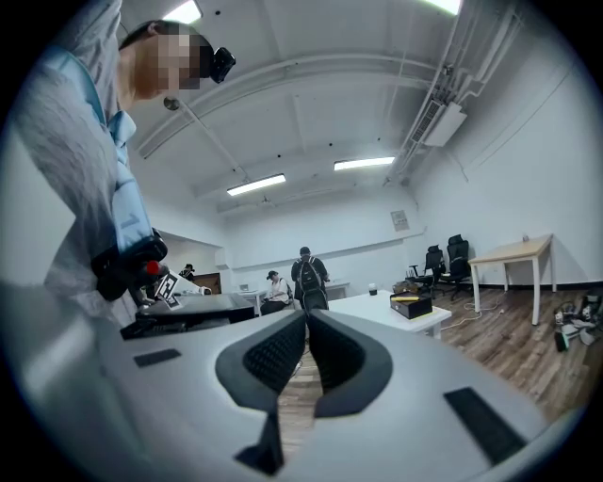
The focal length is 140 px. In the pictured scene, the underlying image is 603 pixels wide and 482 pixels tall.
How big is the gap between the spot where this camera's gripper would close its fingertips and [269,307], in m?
3.20

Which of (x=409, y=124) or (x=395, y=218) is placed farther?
(x=395, y=218)

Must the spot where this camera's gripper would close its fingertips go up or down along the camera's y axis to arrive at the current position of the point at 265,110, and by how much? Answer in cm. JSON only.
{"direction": "up", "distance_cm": 208.8}

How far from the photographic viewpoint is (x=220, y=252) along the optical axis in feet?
12.84

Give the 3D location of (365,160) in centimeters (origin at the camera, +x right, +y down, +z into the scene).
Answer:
(109.1, -146.8, 232.3)

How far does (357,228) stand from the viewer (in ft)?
12.07

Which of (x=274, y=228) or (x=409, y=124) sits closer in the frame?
(x=409, y=124)

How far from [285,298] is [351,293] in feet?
5.56

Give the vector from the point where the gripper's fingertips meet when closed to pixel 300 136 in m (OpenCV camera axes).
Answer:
(-0.107, -2.003, 2.244)

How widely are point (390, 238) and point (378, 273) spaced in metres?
0.99

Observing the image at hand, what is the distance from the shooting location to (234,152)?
94.10 inches

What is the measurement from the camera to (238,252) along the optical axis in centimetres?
401.5

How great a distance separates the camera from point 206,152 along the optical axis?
86.10 inches

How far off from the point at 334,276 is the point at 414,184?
3.47 metres

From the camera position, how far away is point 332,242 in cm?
372.0

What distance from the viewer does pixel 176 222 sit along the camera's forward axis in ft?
8.09

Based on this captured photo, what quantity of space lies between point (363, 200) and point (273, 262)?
9.976ft

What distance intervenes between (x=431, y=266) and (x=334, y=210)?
281.9 cm

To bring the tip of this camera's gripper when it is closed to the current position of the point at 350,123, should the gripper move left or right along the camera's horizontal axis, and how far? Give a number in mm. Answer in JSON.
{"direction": "right", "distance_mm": 837}

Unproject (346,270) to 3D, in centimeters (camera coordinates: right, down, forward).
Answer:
(105.3, 81.3, 360.6)

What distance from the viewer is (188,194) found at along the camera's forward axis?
2.85 metres

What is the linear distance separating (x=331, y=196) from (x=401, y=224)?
2151 mm

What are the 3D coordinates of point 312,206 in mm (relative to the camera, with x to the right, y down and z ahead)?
(178, -936, 3948)

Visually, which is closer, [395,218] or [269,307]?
[269,307]

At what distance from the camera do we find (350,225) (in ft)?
12.20
